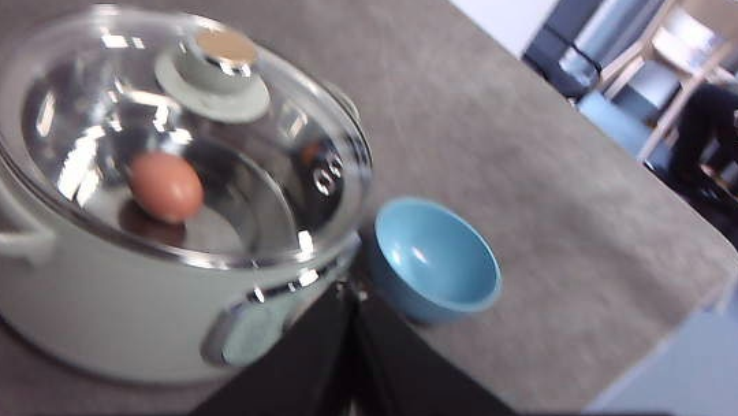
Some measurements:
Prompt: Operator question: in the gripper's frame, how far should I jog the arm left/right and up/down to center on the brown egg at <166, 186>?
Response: Left 12.3 centimeters, down 8.3 centimeters.

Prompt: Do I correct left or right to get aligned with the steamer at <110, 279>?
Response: Left.

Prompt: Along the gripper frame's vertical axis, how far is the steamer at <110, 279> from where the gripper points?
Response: Down 8.7 centimeters.

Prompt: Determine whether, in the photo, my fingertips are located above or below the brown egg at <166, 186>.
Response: Below.

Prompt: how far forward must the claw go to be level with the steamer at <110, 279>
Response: 15.6 centimeters.

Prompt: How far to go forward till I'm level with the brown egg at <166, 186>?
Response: 26.9 centimeters.

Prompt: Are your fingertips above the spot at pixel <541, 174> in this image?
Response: No.

